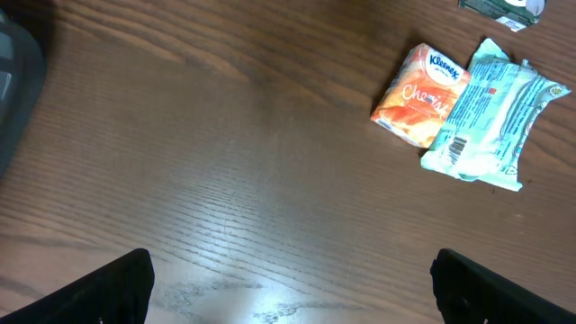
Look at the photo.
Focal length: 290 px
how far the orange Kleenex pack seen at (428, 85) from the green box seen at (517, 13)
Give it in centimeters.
10.3 cm

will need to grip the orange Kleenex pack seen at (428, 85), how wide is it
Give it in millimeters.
54 mm

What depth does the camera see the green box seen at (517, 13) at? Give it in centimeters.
24.8 cm

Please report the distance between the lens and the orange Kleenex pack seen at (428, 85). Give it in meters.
0.240 m

